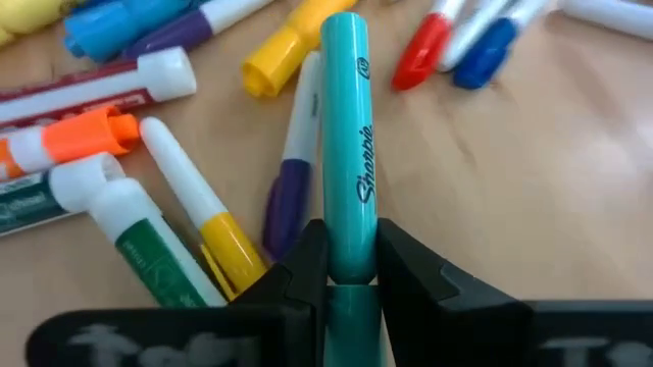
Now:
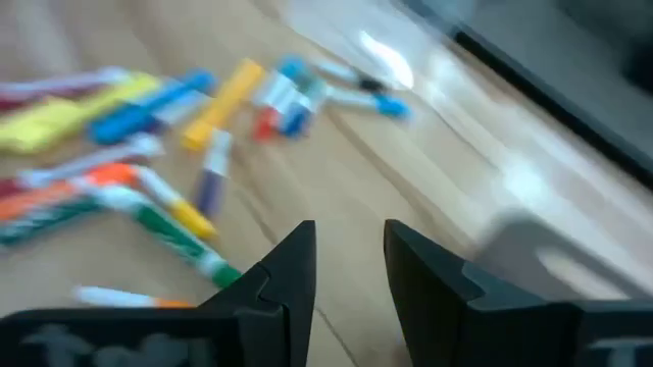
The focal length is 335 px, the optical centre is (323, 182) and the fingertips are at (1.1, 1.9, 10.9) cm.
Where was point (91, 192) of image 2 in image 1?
[49, 174]
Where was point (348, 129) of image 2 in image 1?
[585, 69]
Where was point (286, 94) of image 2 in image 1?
out of view
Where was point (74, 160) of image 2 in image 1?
[21, 95]
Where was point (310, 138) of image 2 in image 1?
[504, 85]
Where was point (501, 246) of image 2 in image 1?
out of view
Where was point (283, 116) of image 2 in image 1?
[454, 35]
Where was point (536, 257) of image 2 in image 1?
out of view
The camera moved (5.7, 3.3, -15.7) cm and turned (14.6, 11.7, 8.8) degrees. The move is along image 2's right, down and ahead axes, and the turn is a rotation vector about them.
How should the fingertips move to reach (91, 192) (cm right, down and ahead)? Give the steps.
In image 1: (49, 174)
Lens distortion: small
With the camera's turn undone = (49, 174) rotated by (-14.6, -11.7, -8.8) degrees = (-100, 331)
Disparity in x = -100 - 91 = -191 px
Pixels from centre = -100 - 323 = -423 px
Depth = (focal length * move right - pixels from centre * move ahead) / disparity = (335 * 5.7 - (-423) * (-15.7)) / (-191) = (1909.5 - 6641.1) / (-191) = -4731.6 / (-191) = 24.8 cm
Right of the camera ~ -17.5 cm
Down from the camera ~ 0.7 cm
Offset = (right, down, depth) - fingertips = (-17.5, 0.7, 24.8) - (1.1, 1.9, 10.9) = (-18.6, -1.2, 13.9) cm
Between the fingers? no
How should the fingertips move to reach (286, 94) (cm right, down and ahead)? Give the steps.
In image 1: out of view, so can't triangulate
Depth by eye ~ 33.9 cm
Right of the camera = (x - centre x) * depth / focal length = (286 - 323) * 33.9 / 335 = -3.7 cm
Down from the camera = (y - centre y) * depth / focal length = (94 - 182) * 33.9 / 335 = -8.9 cm
Offset = (right, down, depth) - fingertips = (-3.7, -8.9, 33.9) - (1.1, 1.9, 10.9) = (-4.8, -10.8, 23.0) cm
Between the fingers? no
